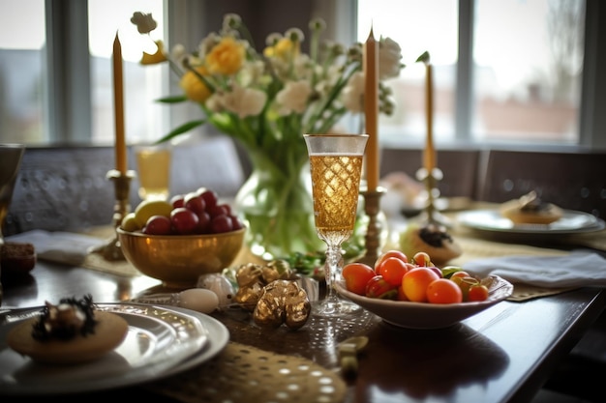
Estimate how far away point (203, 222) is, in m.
1.21
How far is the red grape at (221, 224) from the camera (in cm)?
121.6
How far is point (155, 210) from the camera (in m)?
1.24
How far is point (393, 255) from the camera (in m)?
1.00
